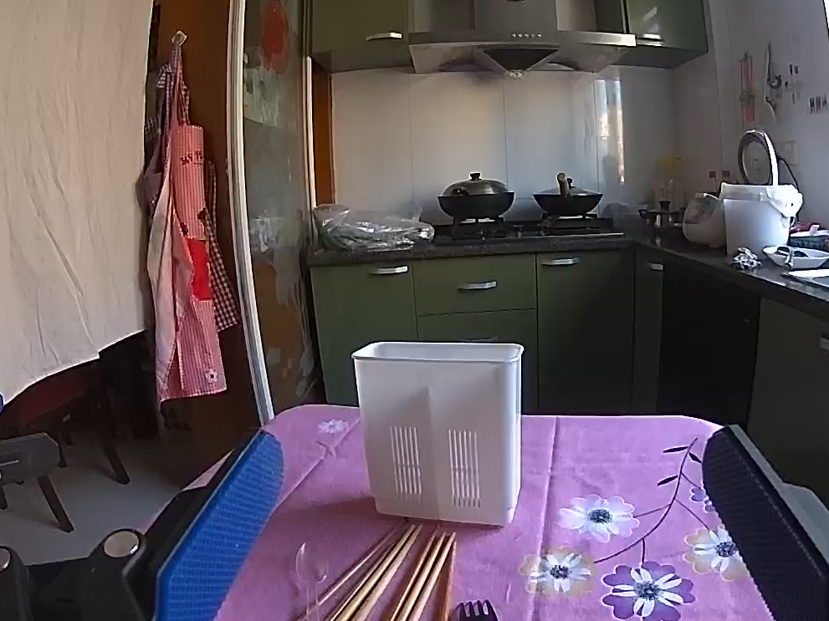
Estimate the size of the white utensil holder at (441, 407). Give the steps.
Actual size ≈ 16.4 cm
Opposite edges: (434, 519), (437, 342)
Size in pixels = √((437 − 434)² + (519 − 342)²) = 177 px
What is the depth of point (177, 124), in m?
1.232
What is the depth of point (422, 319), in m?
1.981
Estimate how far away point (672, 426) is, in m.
0.600
